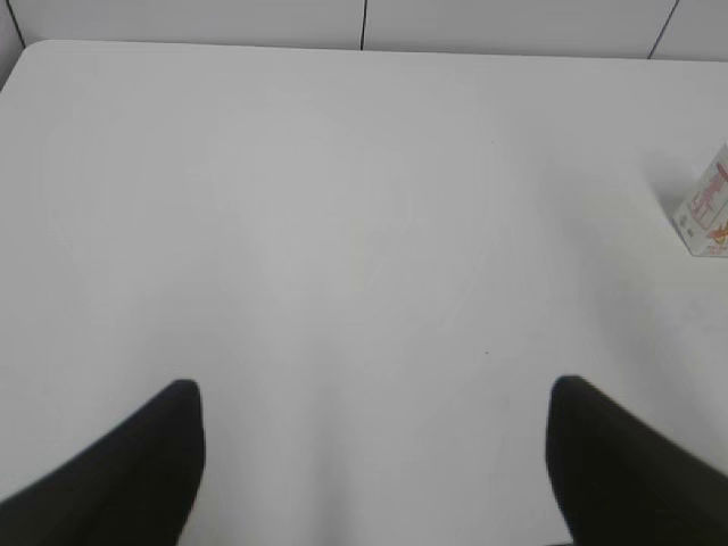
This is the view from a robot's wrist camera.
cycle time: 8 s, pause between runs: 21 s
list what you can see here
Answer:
white surface, part of a patterned box, dark gripper tips
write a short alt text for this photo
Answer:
a mostly empty white surface seen from above a gripper, with a small patterned carton cut off at the right edge.
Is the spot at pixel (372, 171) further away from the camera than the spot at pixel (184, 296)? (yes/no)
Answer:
yes
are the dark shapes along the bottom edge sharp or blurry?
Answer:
they look blurry and out of focus.
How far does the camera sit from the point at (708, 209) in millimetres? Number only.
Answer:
494
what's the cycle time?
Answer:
8 s
